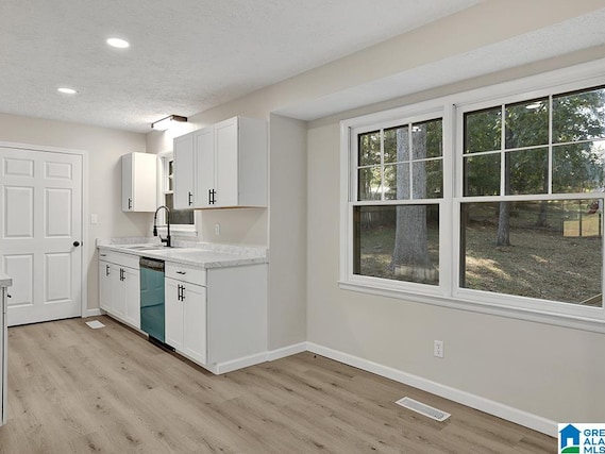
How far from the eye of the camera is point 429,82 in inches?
114

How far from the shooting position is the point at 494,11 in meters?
2.25

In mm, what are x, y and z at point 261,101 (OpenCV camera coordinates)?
(-382, -1153, 3826)

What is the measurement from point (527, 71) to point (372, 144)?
1.29m

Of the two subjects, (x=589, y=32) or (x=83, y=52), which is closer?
(x=589, y=32)

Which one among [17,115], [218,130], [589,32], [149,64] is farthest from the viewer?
[17,115]

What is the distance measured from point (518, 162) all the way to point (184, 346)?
9.63 ft

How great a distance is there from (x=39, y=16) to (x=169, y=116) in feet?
7.34

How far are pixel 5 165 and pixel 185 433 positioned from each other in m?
3.92

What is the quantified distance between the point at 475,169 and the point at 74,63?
3095 mm

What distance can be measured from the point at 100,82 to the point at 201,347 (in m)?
2.45

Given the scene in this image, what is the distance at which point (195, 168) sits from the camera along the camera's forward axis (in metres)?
4.14

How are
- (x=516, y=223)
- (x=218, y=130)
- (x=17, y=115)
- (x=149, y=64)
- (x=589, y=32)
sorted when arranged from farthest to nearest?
(x=17, y=115)
(x=218, y=130)
(x=149, y=64)
(x=516, y=223)
(x=589, y=32)

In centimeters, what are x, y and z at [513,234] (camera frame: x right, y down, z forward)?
(137, 5, 273)

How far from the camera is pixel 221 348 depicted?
339cm

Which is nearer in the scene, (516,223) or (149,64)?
(516,223)

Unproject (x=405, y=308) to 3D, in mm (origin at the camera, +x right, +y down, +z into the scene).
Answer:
(793, 630, 3214)

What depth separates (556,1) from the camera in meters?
2.03

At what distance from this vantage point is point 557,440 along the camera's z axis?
238 cm

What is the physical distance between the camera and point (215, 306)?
11.0 feet

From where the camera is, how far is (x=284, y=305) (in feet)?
12.6

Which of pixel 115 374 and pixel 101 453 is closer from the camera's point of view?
pixel 101 453

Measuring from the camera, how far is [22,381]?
10.5ft
